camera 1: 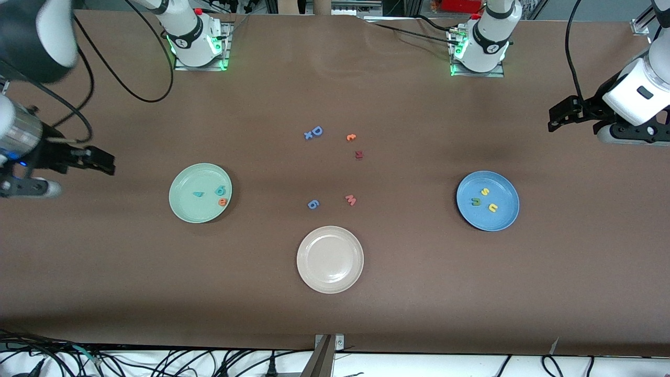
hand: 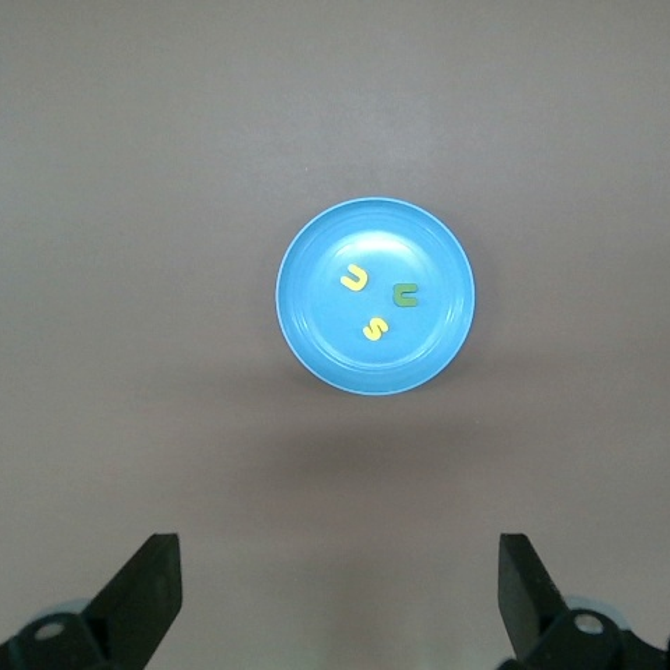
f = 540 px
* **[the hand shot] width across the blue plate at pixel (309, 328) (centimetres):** 20
